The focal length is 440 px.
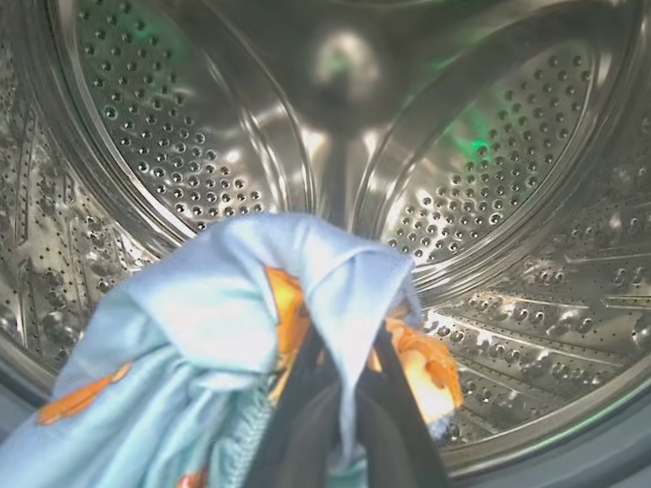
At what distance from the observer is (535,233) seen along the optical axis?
0.401 metres

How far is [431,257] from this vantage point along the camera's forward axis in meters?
0.438

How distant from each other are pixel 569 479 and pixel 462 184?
0.853 feet

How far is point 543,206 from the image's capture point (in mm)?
394

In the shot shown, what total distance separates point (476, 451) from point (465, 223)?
25.0cm

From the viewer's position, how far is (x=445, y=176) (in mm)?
387

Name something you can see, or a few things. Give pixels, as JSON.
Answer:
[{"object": "steel drum", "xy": [548, 148]}, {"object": "light blue garment", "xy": [205, 319]}]

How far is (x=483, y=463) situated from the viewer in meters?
0.208

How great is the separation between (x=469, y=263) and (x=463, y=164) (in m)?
0.108

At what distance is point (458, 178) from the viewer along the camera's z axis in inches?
15.16

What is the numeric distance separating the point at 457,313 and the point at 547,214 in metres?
0.123

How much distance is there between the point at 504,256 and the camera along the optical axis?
1.365 ft

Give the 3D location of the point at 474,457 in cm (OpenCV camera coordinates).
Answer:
(7.1, 10.1, 20.8)

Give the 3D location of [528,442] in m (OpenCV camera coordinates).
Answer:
(0.094, 0.093, 0.203)

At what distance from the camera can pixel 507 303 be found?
383 mm
